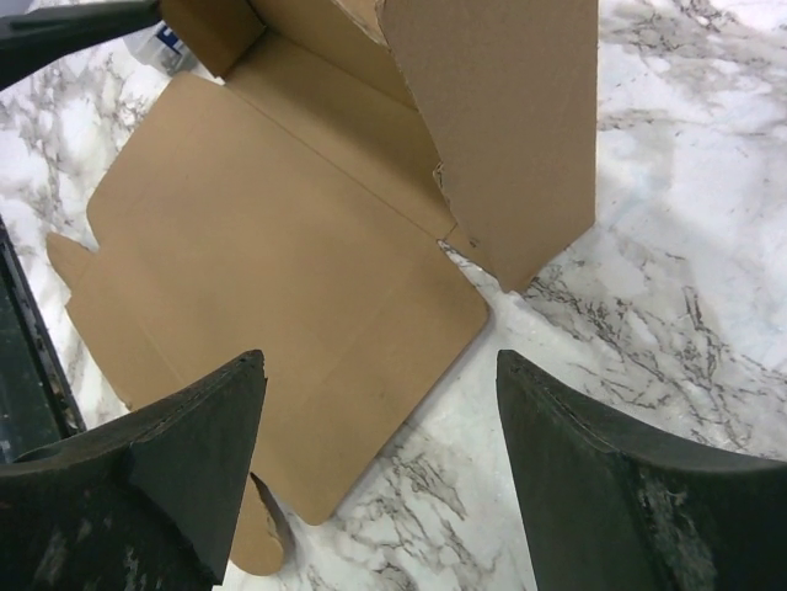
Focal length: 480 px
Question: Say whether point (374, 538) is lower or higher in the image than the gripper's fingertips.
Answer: lower

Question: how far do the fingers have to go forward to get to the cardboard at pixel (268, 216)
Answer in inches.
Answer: 7.3 in

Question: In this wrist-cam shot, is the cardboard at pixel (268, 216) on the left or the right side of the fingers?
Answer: left

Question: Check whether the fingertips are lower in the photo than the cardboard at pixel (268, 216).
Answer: yes

